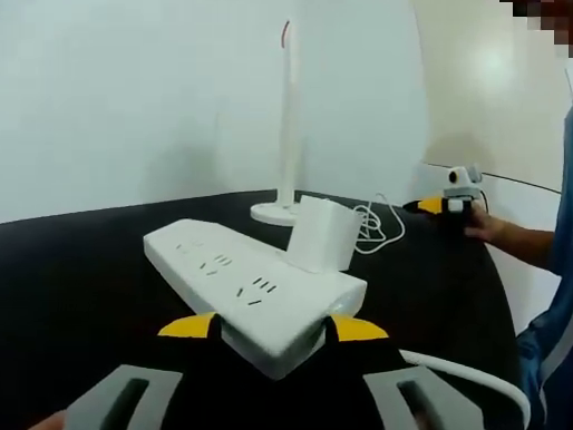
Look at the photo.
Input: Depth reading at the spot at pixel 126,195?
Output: Roughly 0.465 m.
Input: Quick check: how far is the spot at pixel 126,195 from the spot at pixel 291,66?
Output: Roughly 0.480 m.
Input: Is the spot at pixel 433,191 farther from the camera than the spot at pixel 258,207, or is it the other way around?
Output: The spot at pixel 433,191.
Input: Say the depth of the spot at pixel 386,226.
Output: Roughly 0.441 m.
